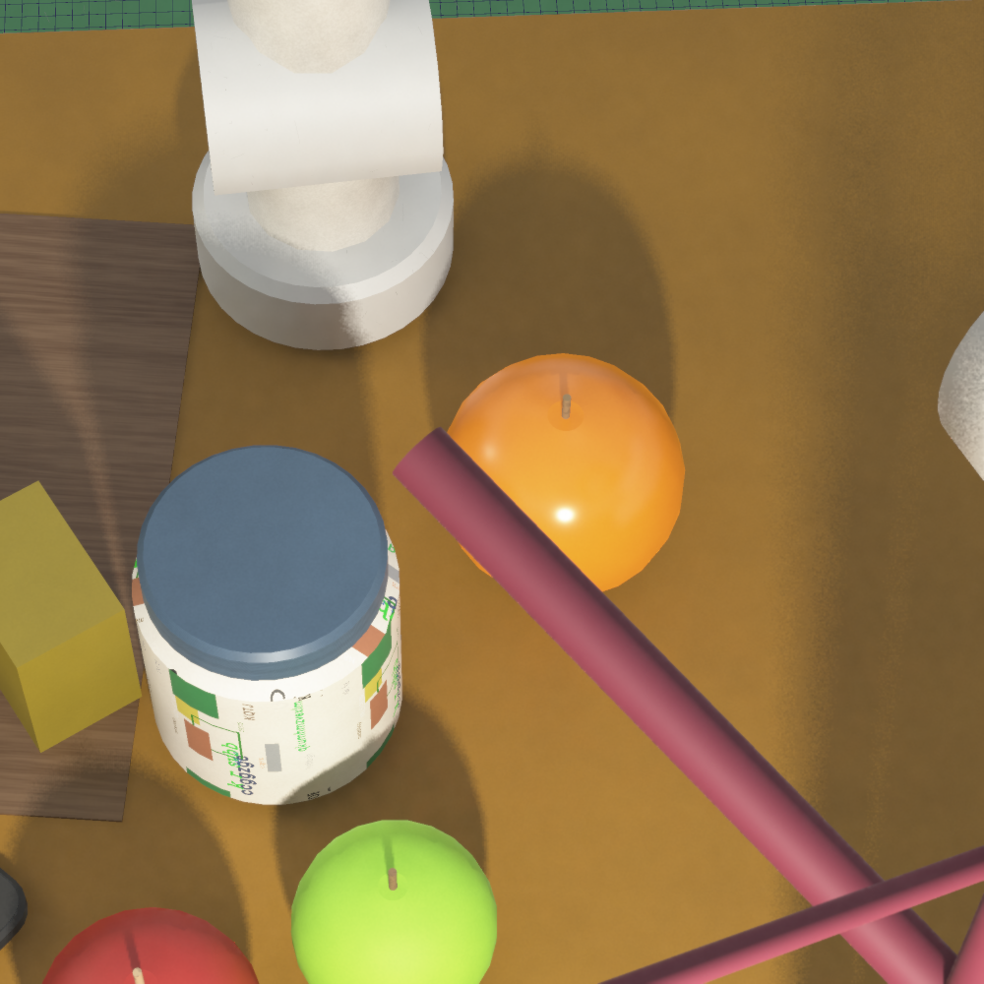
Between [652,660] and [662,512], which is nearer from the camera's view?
[652,660]

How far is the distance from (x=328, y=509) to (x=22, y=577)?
10.0cm

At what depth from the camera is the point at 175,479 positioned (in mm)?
818

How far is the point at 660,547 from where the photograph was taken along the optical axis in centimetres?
88.6

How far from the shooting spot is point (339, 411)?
943 millimetres

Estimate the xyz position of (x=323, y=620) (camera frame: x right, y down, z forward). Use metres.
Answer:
(-0.047, 0.036, 0.794)

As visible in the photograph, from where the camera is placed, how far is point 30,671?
32.79 inches

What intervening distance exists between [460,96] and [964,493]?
234 mm

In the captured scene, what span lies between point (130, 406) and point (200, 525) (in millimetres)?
143

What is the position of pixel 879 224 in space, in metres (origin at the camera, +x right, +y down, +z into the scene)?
(0.135, -0.093, 0.986)

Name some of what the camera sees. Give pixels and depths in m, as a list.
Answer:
- jar [270,624]: 0.793 m

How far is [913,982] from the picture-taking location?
513mm

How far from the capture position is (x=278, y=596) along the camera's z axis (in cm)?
79.7

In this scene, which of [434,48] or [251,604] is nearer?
[251,604]

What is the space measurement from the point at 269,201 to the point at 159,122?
104mm

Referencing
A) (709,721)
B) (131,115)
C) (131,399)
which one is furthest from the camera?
(131,115)

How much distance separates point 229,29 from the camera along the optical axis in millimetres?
864

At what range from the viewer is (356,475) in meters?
0.930
